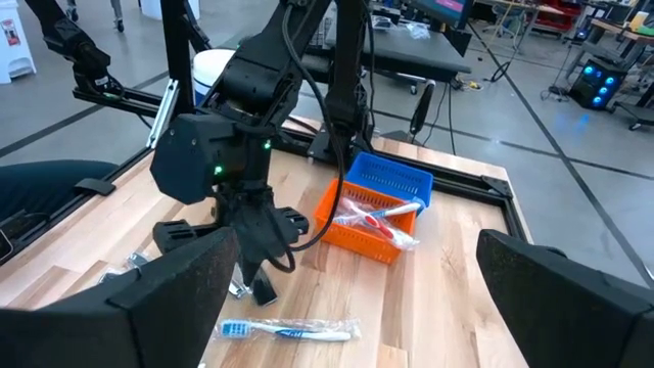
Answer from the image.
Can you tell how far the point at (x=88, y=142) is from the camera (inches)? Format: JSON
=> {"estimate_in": 77.9}
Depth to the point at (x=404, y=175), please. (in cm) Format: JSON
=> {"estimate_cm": 66.5}
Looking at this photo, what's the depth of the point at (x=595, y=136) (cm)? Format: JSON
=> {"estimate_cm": 341.4}
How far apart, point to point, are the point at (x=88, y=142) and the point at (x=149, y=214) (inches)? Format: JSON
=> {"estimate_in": 73.5}
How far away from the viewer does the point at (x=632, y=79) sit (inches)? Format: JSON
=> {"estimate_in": 166.6}
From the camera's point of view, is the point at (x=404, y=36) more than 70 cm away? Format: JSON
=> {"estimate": true}
